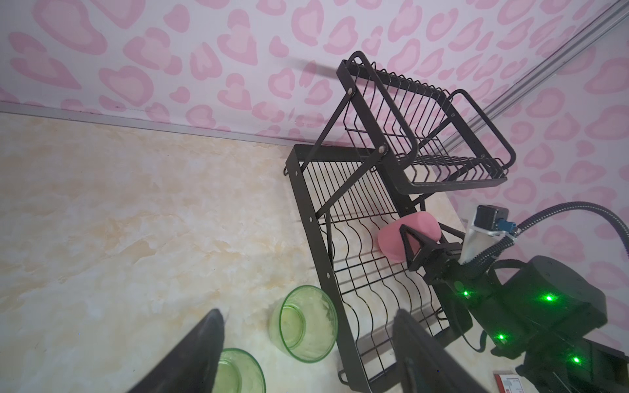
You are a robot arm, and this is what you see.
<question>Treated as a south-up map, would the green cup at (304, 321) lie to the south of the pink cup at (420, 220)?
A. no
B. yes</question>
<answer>A</answer>
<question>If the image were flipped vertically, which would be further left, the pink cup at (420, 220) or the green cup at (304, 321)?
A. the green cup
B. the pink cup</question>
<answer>A</answer>
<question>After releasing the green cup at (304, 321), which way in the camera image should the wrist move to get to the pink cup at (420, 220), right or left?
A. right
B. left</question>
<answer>A</answer>
